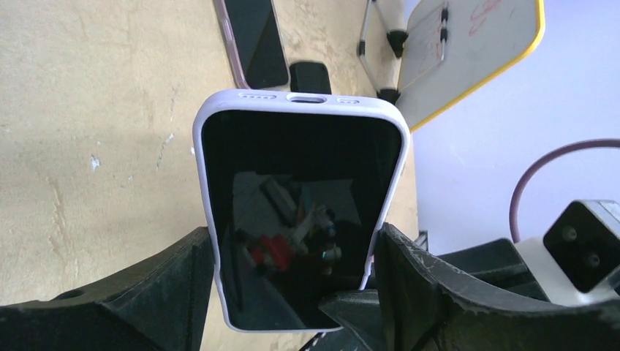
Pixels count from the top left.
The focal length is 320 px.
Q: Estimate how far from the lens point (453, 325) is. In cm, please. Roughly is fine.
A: The distance from the camera to point (453, 325) is 7cm.
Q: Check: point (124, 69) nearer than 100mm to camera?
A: no
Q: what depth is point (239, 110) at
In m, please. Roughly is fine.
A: Point (239, 110) is at a depth of 0.10m.
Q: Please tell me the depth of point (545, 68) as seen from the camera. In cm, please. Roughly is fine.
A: The depth of point (545, 68) is 64cm.
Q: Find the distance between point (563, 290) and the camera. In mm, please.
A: Relative to the camera, point (563, 290) sits at a depth of 181mm.
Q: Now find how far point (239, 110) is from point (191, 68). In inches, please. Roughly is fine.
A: The segment joining point (191, 68) and point (239, 110) has a length of 7in.
